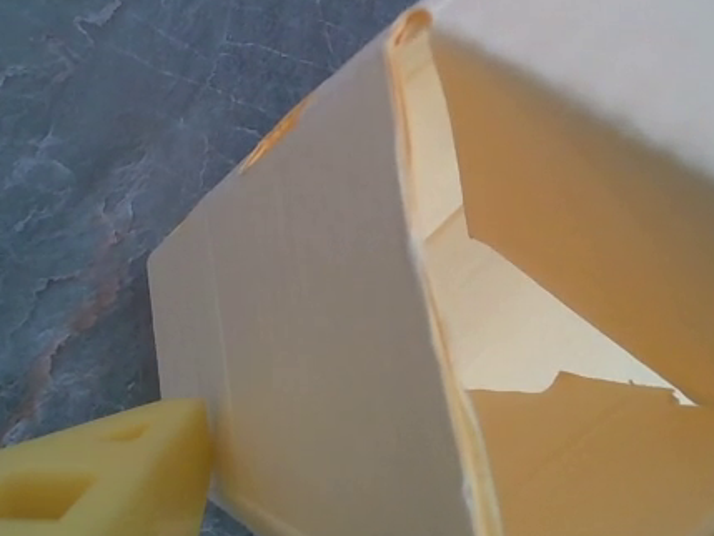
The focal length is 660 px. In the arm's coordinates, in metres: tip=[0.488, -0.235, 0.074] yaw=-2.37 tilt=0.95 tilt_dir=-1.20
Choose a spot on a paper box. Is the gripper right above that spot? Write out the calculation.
Paper box: at (322, 308)
Going straight down, the gripper lands at: (257, 439)
Gap right in the image ~ -0.017 m, after correcting for the viewing angle (in raw pixels, the point is right of the landing spot)
Gap up in the image ~ 0.012 m
Image right, in the arm's axes = (cos(yaw), sin(yaw)) = (cos(-2.37), sin(-2.37)) = (-0.717, -0.697)
Image up, in the arm's axes = (-sin(yaw), cos(yaw)) = (0.697, -0.717)
Move = gap right * image right + gap up * image up = -0.017 * (-0.717, -0.697) + 0.012 * (0.697, -0.717) = (0.021, 0.003) m
Target = tip + move = (0.488, -0.235) + (0.021, 0.003) = (0.509, -0.232) m
Distance to move = sqrt(0.021**2 + 0.003**2) = 0.021 m
Lined up (within 0.02 m)? 0.021 >= 0.02, so no
